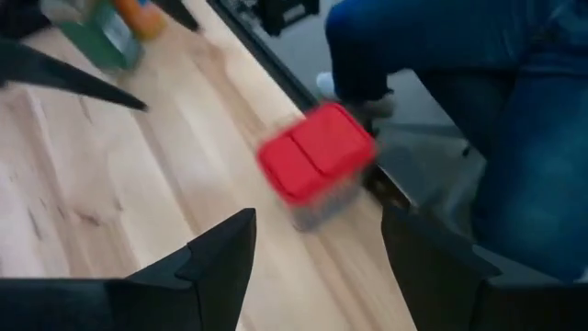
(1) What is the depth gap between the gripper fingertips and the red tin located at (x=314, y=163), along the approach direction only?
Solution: It's 69 millimeters.
